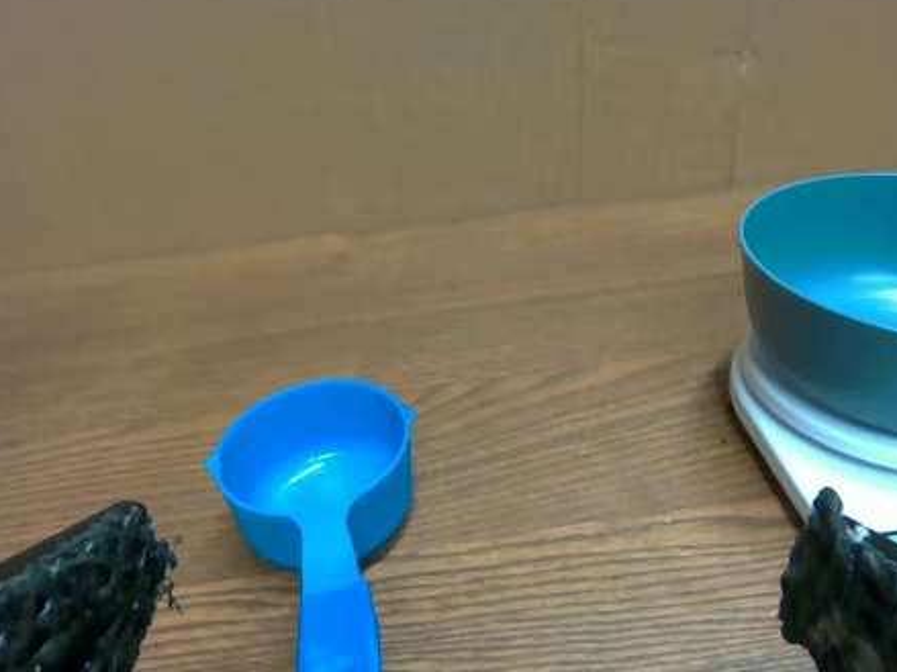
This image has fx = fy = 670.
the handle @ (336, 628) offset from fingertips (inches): left: 1.9 / down: 4.5 / forward: 2.9
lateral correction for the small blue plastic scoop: left
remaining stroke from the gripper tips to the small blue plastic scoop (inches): 7.5
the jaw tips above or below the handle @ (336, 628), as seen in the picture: above
